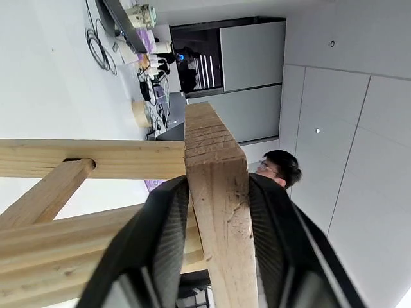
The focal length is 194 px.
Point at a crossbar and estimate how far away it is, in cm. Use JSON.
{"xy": [45, 196], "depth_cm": 12.4}
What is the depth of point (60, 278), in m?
0.092
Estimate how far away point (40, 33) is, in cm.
30.7
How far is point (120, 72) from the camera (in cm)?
70.4
